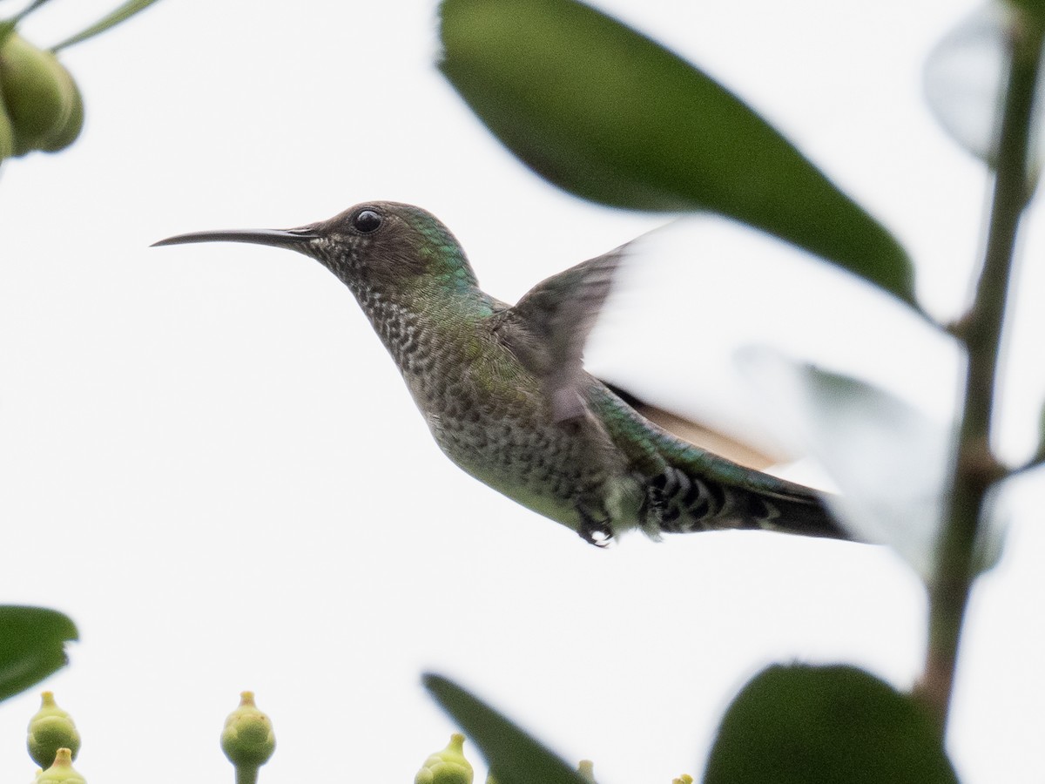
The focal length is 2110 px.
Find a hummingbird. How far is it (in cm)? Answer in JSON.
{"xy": [531, 385], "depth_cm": 29.9}
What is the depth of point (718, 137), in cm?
17.0
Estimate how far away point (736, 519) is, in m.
0.303
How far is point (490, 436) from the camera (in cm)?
29.3
